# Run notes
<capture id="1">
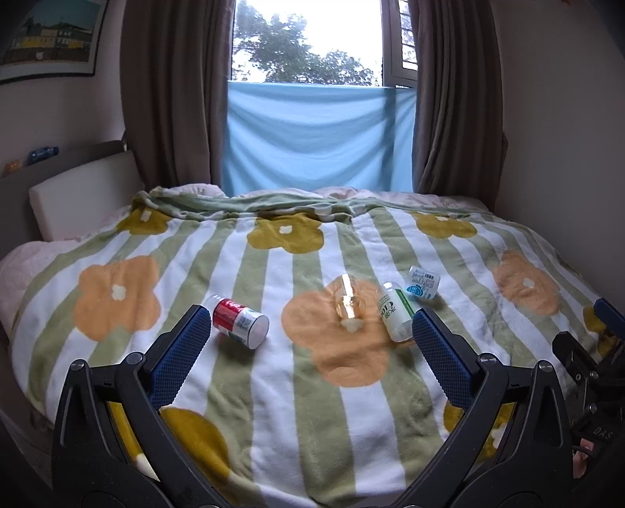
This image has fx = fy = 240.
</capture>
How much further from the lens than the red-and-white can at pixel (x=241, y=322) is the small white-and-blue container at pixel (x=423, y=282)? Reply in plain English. Close to 112 millimeters.
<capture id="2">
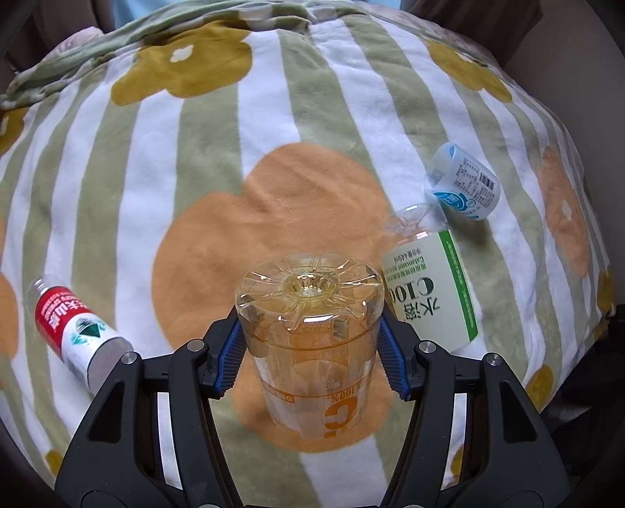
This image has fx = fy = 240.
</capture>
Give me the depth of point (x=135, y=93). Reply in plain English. I'd say 231 millimeters.
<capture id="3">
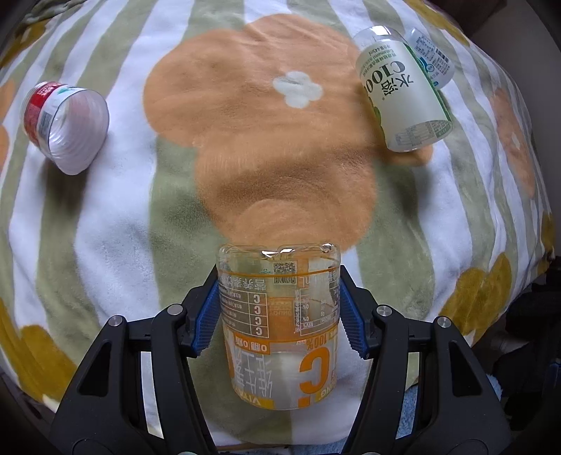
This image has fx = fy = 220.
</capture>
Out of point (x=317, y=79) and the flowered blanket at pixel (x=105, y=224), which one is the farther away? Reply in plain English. Point (x=317, y=79) is farther.
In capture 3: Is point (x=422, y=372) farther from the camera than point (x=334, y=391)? no
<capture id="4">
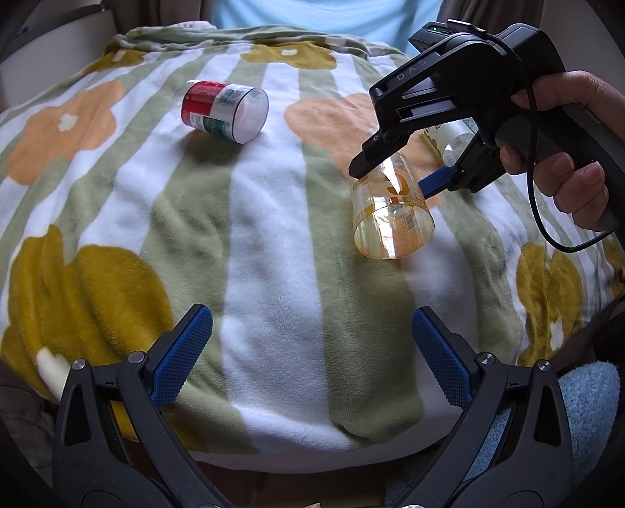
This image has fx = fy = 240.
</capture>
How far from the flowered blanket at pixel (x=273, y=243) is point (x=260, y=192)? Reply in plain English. Approximately 51 millimeters.
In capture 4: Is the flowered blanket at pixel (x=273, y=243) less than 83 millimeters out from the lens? no
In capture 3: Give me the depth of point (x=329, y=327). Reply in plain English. Its depth is about 85 millimeters.
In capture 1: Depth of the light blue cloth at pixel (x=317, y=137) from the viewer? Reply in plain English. Estimated at 1213 millimeters.
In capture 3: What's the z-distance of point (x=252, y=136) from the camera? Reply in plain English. Roughly 152 millimeters.
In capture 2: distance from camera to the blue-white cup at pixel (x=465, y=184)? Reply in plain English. Around 197 millimeters.
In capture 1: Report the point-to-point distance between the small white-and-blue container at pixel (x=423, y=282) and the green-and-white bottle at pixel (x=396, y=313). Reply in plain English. roughly 140 millimeters
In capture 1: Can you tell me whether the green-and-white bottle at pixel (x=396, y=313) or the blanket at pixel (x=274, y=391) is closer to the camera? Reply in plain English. The blanket, I think.
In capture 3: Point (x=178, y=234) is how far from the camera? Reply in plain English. Roughly 127 millimeters from the viewpoint.
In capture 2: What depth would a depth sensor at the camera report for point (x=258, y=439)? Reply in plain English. 143 millimeters or so.
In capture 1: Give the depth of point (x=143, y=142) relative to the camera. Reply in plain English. Estimated at 938 millimeters.
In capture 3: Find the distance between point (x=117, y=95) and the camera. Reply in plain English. Maybe 138 millimeters.
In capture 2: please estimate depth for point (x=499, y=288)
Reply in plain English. Somewhere near 211 millimeters.
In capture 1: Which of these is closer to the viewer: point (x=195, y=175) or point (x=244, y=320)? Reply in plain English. Point (x=244, y=320) sits closer.
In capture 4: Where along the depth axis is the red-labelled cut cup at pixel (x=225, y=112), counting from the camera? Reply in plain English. Around 210 millimeters.
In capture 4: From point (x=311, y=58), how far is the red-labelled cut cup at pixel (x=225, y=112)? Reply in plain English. approx 413 millimeters
